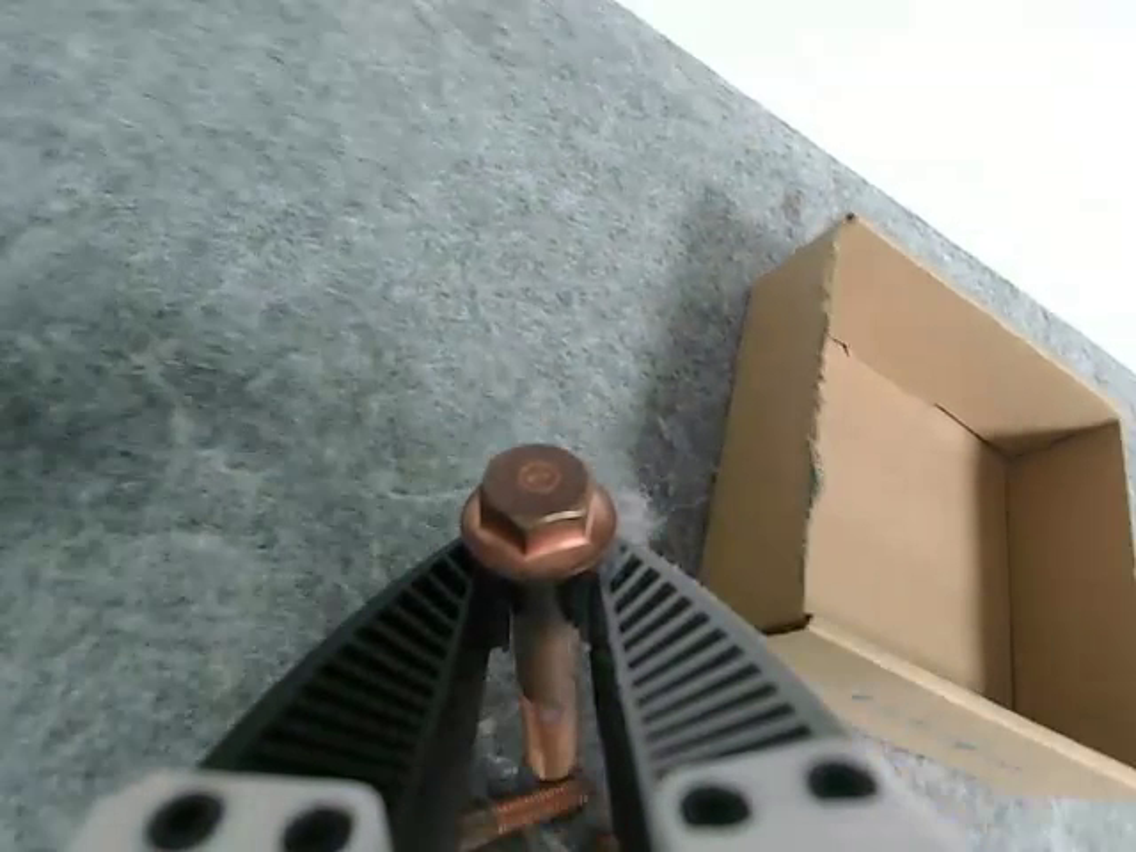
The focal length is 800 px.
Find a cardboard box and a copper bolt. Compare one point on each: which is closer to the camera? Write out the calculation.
Cardboard box: pixel (920, 522), depth ≈ 31.0 cm
Copper bolt: pixel (515, 815), depth ≈ 19.1 cm
Comparison: 19.1 < 31.0
Closer to the camera: copper bolt
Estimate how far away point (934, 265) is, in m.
0.389
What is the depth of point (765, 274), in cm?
32.3
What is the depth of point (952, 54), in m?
0.329
